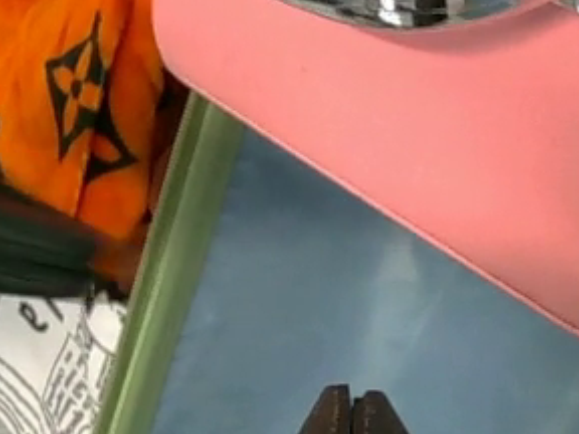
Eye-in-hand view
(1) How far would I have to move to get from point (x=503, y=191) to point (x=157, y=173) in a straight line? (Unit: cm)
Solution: 32.0 cm
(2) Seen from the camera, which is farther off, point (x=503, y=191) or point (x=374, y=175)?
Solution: point (x=374, y=175)
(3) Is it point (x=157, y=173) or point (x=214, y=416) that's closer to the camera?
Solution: point (x=214, y=416)
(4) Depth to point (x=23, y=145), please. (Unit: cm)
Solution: 46.4 cm
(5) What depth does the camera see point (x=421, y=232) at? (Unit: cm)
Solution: 17.3 cm
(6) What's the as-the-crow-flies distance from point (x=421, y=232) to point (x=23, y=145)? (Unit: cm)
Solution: 34.4 cm
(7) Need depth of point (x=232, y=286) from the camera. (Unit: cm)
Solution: 32.8 cm
